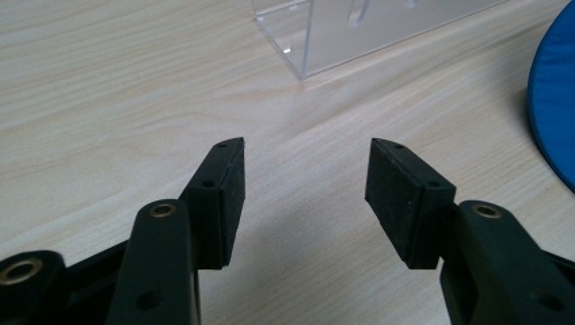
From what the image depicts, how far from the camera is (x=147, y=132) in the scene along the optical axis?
15.2 cm

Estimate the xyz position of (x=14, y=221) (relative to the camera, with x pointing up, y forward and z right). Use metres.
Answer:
(-0.026, 0.127, -0.119)

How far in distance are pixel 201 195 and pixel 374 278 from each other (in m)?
0.09

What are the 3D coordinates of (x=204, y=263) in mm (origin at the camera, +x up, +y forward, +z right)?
(-27, 78, -22)

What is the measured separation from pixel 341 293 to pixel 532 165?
4.86 inches

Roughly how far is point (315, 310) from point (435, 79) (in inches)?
5.94

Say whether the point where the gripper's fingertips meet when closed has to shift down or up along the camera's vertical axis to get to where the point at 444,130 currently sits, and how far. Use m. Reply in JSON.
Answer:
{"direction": "up", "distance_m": 0.020}

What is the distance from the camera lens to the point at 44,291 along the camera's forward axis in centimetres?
5.1

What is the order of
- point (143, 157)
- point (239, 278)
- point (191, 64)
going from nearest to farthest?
point (239, 278) < point (143, 157) < point (191, 64)

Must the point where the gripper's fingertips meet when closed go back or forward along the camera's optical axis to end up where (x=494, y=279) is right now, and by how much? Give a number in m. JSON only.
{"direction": "back", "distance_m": 0.059}

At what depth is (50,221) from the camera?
129 millimetres

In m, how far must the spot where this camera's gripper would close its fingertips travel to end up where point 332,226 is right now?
0.04

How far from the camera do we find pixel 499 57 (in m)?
0.19

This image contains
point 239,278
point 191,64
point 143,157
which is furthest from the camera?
point 191,64

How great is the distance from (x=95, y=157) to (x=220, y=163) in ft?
0.32

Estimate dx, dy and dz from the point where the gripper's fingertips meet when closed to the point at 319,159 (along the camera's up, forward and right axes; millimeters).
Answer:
(4, 37, 6)

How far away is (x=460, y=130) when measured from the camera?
16.2 centimetres

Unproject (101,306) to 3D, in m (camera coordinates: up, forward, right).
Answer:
(-0.030, 0.062, -0.039)

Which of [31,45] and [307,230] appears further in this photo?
[31,45]

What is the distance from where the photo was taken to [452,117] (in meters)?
0.17

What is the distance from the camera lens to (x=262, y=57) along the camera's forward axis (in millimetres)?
182

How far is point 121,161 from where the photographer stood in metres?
0.14

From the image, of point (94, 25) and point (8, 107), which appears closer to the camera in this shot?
point (8, 107)

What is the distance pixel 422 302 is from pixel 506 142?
0.337 feet

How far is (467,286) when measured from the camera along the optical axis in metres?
0.07

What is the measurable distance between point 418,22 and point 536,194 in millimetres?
129

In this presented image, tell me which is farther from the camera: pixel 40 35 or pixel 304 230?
pixel 40 35
